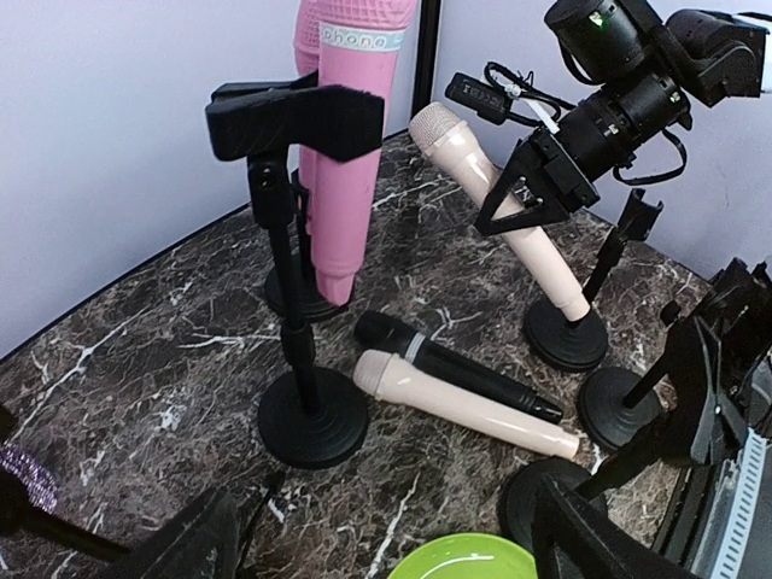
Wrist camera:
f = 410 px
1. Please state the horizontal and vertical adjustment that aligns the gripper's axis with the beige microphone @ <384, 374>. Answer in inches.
0.1 inches to the right, 5.4 inches down
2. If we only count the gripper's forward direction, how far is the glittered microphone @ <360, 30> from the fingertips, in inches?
4.2 inches
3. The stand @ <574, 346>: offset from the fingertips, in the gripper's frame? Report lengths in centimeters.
22.6 centimeters to the right, 15.1 centimeters down, 31.5 centimeters forward
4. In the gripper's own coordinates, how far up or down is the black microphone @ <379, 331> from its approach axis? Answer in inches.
4.8 inches down
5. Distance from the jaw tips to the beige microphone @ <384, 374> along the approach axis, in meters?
0.253 meters
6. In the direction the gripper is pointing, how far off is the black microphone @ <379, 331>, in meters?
0.309 meters
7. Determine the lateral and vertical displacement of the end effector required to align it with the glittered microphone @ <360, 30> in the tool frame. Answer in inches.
0.4 inches to the left, 4.8 inches up
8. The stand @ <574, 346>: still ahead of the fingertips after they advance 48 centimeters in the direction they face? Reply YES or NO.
NO
